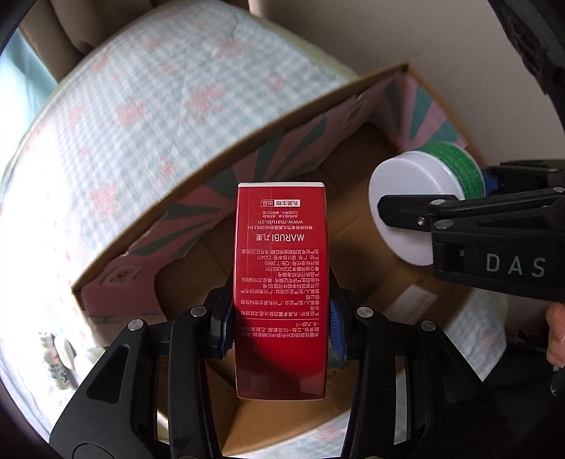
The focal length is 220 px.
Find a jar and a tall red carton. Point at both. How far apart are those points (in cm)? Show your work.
Jar: pixel (406, 176), depth ≈ 10.5 cm
Tall red carton: pixel (281, 282), depth ≈ 8.6 cm
Difference in the image plane ≈ 8.4 cm
Depth difference = 10.5 - 8.6 = 1.9 cm
Total distance = √(difference in the image plane² + depth difference²) = √(8.4² + 1.9²) = 8.6 cm
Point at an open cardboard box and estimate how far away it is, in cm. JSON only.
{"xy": [226, 198], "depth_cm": 15.3}
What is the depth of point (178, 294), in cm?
18.6
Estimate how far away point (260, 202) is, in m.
0.096
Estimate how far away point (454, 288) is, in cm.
11.8
